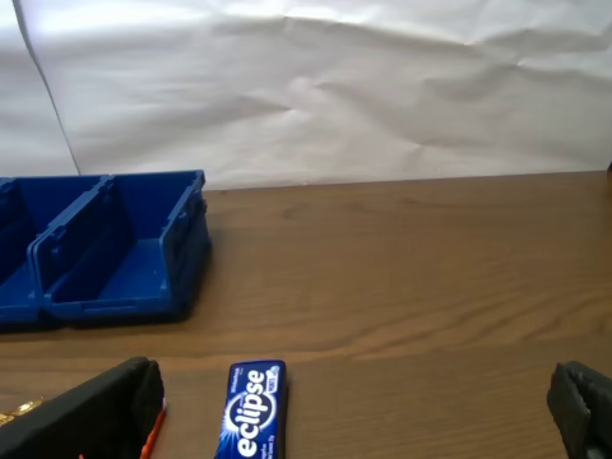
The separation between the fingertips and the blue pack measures 18.8 cm.
